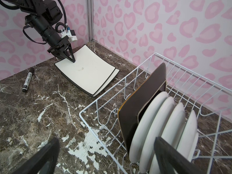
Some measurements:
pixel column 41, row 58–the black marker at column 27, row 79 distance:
213 mm
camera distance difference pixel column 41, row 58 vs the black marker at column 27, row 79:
156 mm
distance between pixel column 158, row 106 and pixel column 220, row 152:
351 mm
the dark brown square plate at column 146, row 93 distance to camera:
215 mm
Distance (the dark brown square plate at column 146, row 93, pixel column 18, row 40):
624 mm
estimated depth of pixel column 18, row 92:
376 mm
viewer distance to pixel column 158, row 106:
221 mm
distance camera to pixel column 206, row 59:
431 mm
